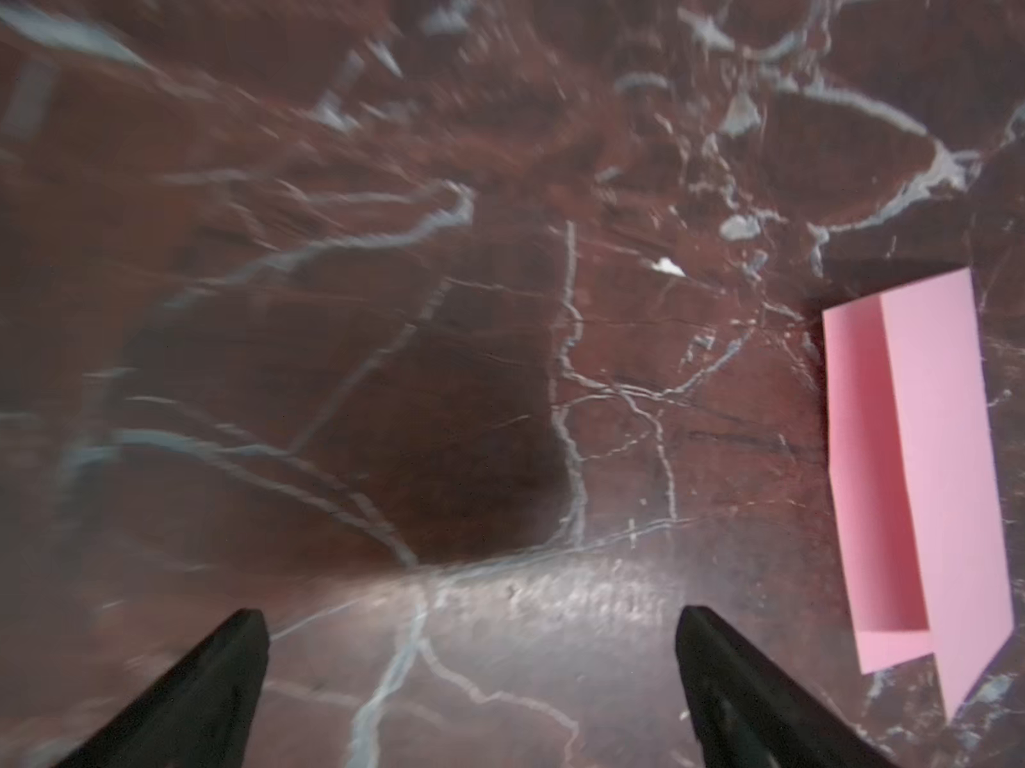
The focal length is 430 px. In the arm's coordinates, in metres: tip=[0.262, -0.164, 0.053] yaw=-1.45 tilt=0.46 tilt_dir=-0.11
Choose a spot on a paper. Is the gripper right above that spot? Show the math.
Paper: pixel (922, 466)
Spot straight below the gripper: (456, 551)
Error right in the image ≈ 0.159 m
Error up in the image ≈ 0.023 m
Image right, in the arm's axes = (cos(yaw), sin(yaw)) = (cos(-1.45), sin(-1.45)) = (0.121, -0.993)
Image up, in the arm's axes = (-sin(yaw), cos(yaw)) = (0.993, 0.121)
Move = error right × image right + error up × image up = 0.159 × (0.121, -0.993) + 0.023 × (0.993, 0.121) = (0.042, -0.155) m
Target = tip + move = (0.262, -0.164) + (0.042, -0.155) = (0.304, -0.319) m
Distance to move = √(0.042² + (-0.155)²) = 0.161 m
Lined up (within 0.02 m)? 0.161 ≥ 0.02, so no
